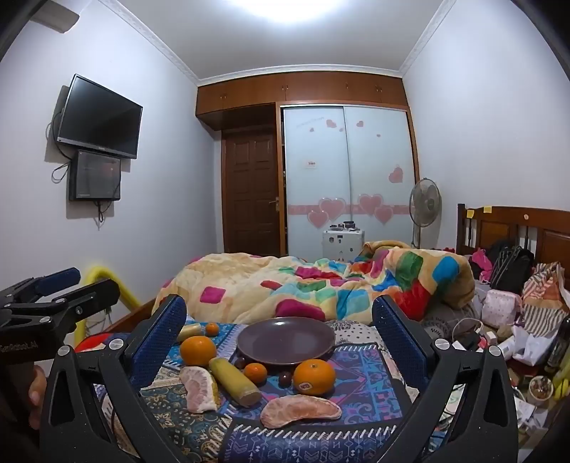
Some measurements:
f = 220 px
camera distance difference point column 343, row 154 vs point column 442, row 312: 5.1 ft
camera distance difference point column 316, row 241 vs point column 295, row 354: 6.3 ft
camera distance difference point column 329, row 220 vs point column 395, row 368: 6.4 ft
point column 323, row 170 distance from viewpoint: 7.3 ft
d(point column 442, row 312, point column 323, row 170): 6.2 ft
